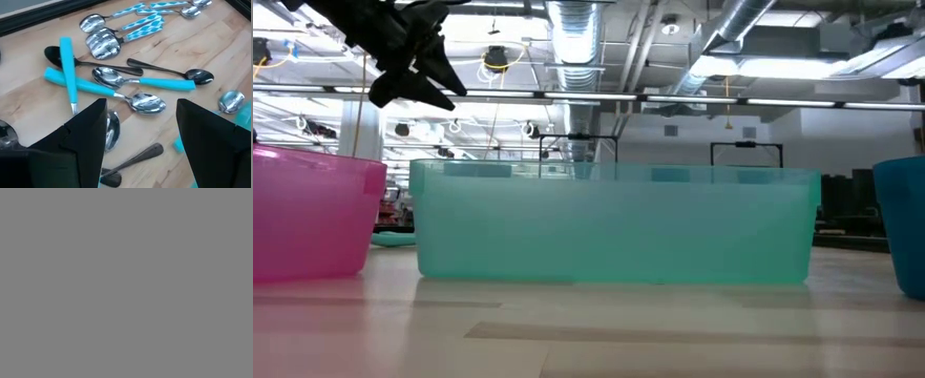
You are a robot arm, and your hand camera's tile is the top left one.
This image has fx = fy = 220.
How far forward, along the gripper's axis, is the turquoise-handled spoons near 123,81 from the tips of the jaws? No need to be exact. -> 24 cm or so.
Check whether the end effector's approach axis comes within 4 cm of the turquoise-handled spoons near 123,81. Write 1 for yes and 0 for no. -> 0
